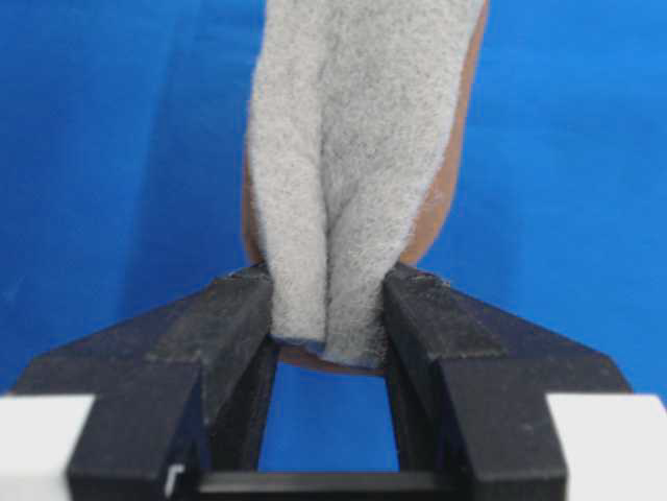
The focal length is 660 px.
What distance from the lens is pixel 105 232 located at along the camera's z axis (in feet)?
0.717

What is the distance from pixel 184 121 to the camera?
0.742 ft

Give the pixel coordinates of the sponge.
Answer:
(355, 146)

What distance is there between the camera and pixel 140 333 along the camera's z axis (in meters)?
0.113

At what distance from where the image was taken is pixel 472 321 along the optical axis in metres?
0.111

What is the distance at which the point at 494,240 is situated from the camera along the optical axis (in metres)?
0.201

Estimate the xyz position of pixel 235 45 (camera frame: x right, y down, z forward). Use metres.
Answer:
(-0.030, -0.070, 0.231)

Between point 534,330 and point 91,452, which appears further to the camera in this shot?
point 534,330

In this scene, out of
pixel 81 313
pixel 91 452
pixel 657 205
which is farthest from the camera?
pixel 657 205

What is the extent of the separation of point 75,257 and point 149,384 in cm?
14.0

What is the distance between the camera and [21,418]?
0.298 feet

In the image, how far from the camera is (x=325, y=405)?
0.194 metres

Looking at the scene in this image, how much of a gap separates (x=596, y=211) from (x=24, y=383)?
16.5cm

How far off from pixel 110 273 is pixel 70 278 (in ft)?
0.045

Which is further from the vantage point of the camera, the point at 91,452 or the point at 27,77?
the point at 27,77

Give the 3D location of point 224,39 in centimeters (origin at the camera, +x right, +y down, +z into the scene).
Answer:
(-3.4, -7.2, 23.2)

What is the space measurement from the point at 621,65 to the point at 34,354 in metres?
0.189

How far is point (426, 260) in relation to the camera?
0.663 ft
